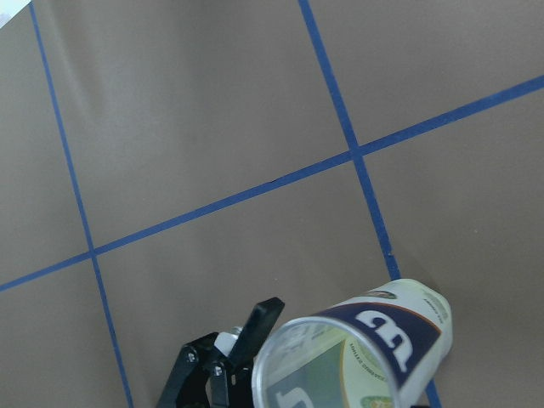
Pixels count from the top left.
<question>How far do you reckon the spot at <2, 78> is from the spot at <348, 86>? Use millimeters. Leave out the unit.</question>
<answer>563</answer>
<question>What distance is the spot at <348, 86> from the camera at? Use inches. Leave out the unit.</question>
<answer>15.4</answer>
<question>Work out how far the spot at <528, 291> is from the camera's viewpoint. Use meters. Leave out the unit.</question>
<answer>0.334</answer>
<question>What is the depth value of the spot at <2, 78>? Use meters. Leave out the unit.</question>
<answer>0.623</answer>
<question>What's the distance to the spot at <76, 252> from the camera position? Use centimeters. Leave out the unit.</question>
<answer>56.8</answer>
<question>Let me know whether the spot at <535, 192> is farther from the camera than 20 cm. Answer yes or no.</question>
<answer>Yes.</answer>
